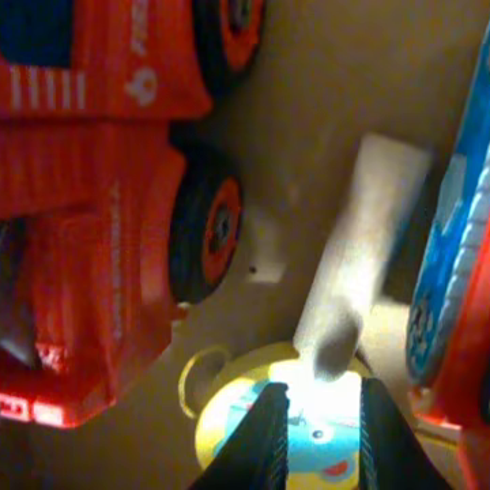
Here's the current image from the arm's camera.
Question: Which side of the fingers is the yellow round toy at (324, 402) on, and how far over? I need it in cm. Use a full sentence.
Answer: To be in line with the yellow round toy at (324, 402), the fingertips should slide 0.4 cm to the right.

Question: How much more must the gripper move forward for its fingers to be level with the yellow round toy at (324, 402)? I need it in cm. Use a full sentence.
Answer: Measured along the approach axis, the fingertips are short of the yellow round toy at (324, 402) by 0.9 cm.

